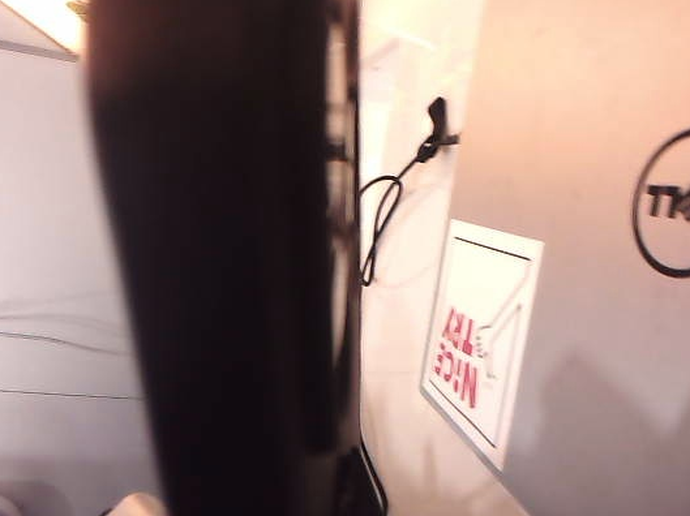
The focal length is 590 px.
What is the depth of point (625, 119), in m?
0.187
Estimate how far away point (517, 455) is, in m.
0.221
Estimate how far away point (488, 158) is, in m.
0.277
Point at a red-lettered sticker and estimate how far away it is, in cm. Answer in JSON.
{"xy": [478, 339], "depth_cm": 26.1}
